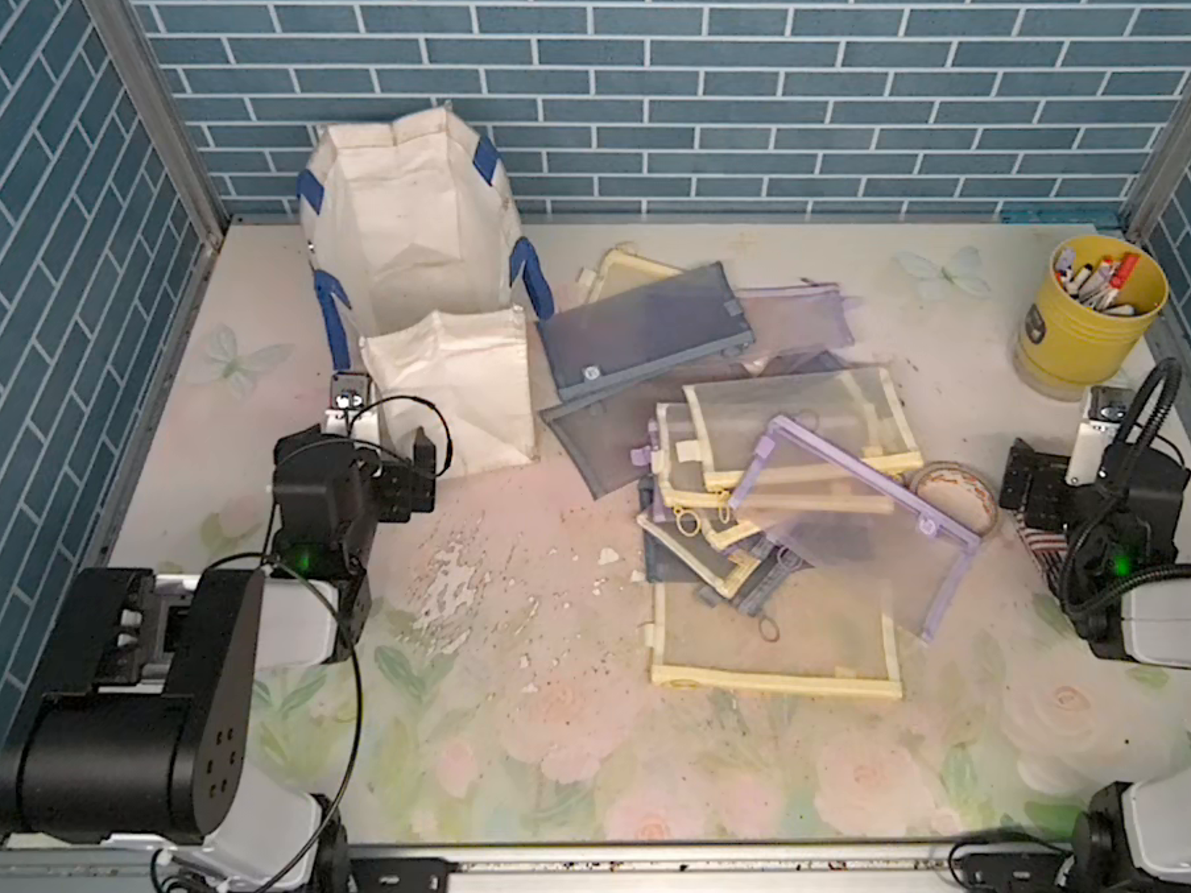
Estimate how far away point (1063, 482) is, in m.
0.865
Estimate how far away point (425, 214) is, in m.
1.086
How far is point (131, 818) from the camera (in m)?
0.442
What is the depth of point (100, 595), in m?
0.497
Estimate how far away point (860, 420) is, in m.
0.980
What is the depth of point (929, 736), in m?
0.841
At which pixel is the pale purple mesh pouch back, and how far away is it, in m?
(817, 313), 1.126 m
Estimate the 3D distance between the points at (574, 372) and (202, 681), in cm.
63.0
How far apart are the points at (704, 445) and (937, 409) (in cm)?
29.2
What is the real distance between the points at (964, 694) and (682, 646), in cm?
25.4
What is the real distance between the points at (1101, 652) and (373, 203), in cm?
80.4
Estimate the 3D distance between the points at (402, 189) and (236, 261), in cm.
31.1
